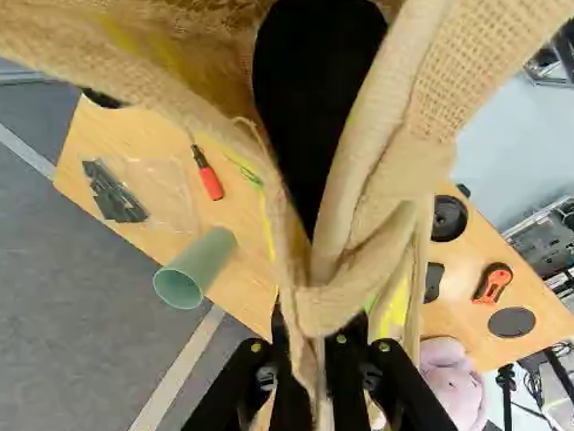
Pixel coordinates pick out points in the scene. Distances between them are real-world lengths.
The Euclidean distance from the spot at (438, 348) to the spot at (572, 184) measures 97.7cm.
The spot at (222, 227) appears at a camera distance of 63.8cm.
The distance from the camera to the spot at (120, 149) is 61.7cm.
